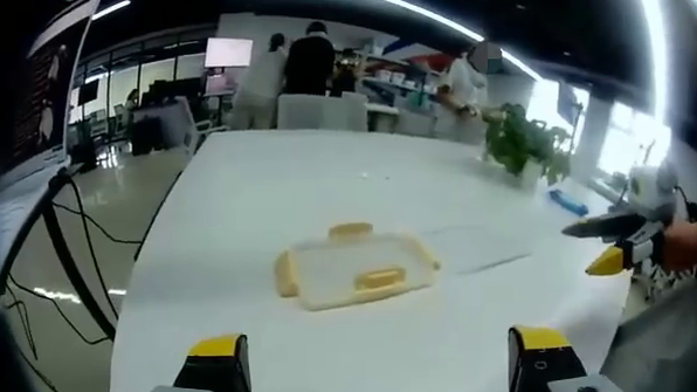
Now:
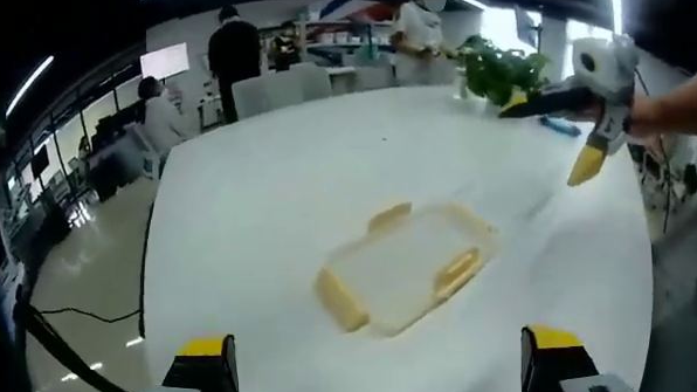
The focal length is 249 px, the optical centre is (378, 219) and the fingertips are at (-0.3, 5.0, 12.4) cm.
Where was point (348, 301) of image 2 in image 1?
[289, 275]
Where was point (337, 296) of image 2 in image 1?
[284, 271]
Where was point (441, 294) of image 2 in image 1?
[360, 293]
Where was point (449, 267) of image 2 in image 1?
[372, 273]
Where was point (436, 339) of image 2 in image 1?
[342, 325]
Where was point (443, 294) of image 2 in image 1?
[363, 294]
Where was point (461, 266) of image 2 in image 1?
[384, 277]
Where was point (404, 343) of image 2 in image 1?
[317, 319]
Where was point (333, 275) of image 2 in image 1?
[290, 258]
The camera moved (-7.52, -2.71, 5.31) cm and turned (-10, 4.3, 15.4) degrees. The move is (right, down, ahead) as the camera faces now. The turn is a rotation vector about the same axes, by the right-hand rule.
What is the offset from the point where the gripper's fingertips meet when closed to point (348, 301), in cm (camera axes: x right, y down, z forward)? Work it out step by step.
In image 1: (289, 275)
Lens distortion: small
Corrected for the turn = (289, 275) rotated by (10, -4.3, -15.4) degrees = (283, 256)
Parallax in x = 283 - 348 = -65 px
Pixels from centre = 283 - 378 = -95 px
Depth = (focal length * move right - pixels from centre * move ahead) / parallax = (249 * (-7.52) - (-95) * 5.31) / (-65) = (-1872.48 - (-504.45)) / (-65) = -1368.03 / (-65) = 21.0 cm
Right of the camera ≈ -2.6 cm
Down from the camera ≈ 7.2 cm
From the fingertips = (right, down, depth) - fingertips = (-2.6, 7.2, 21.0) - (-0.3, 5.0, 12.4) = (-2.3, 2.2, 8.6) cm
Between the fingers? no
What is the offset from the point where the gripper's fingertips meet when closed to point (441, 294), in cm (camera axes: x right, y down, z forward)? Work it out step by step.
In image 1: (360, 293)
Lens distortion: small
Corrected for the turn = (360, 293) rotated by (10, -4.3, -15.4) degrees = (356, 253)
Parallax in x = 356 - 441 = -85 px
Pixels from centre = 356 - 378 = -22 px
Depth = (focal length * move right - pixels from centre * move ahead) / parallax = (249 * (-7.52) - (-22) * 5.31) / (-85) = (-1872.48 - (-116.82)) / (-85) = -1755.66 / (-85) = 20.7 cm
Right of the camera ≈ 5.5 cm
Down from the camera ≈ 6.5 cm
From the fingertips = (right, down, depth) - fingertips = (5.5, 6.5, 20.7) - (-0.3, 5.0, 12.4) = (5.8, 1.5, 8.3) cm
Between the fingers? no
